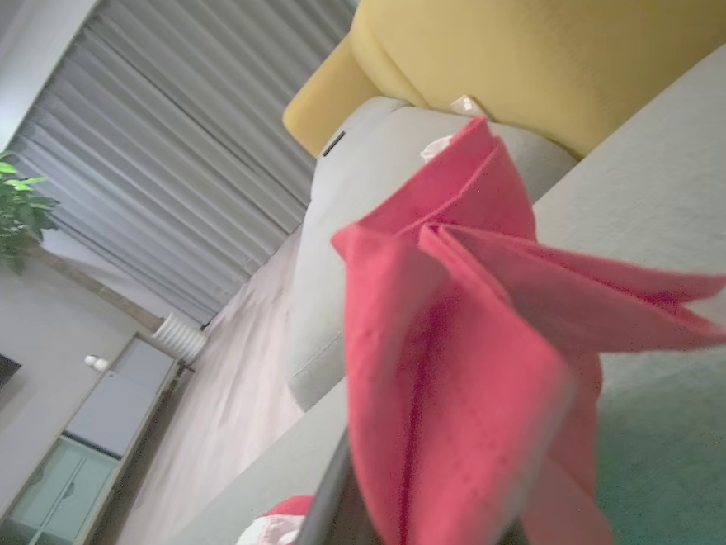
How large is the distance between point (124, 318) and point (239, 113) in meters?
1.884

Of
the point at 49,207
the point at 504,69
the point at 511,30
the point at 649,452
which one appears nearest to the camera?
the point at 649,452

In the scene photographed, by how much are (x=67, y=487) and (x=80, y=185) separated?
2573 millimetres

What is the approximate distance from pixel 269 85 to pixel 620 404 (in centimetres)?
368.6

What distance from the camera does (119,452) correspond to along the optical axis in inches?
89.16

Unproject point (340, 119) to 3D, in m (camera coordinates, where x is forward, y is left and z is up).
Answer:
(2.695, 0.135, 0.959)

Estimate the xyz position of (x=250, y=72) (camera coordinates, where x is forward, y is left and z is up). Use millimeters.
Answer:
(3385, 855, 1534)

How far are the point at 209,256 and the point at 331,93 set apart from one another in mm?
2003

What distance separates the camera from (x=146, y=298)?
150.20 inches

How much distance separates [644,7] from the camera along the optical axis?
0.399 meters

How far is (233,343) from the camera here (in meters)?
2.727

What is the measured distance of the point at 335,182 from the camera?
48.15 inches

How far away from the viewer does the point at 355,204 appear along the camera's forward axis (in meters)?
0.858

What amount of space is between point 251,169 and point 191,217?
2.245 ft

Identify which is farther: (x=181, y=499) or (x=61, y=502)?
(x=61, y=502)

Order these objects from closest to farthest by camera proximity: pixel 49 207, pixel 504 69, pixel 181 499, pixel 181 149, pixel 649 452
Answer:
1. pixel 649 452
2. pixel 504 69
3. pixel 181 499
4. pixel 49 207
5. pixel 181 149

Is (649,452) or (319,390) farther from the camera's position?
(319,390)

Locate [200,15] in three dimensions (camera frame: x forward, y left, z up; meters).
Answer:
(3.234, 1.173, 1.861)

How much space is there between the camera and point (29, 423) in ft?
7.835

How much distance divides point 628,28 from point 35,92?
13.481 ft

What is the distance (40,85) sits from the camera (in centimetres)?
330.9

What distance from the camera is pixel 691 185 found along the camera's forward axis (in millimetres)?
227
